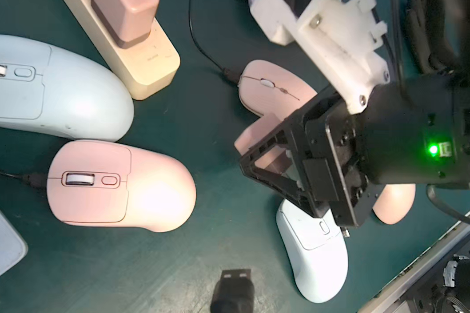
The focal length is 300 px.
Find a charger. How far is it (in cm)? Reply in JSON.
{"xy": [124, 4], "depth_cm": 18.7}
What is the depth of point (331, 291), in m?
0.29
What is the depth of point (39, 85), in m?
0.19
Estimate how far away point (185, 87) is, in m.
0.28
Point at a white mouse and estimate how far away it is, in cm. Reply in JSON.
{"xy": [29, 85], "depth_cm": 19.2}
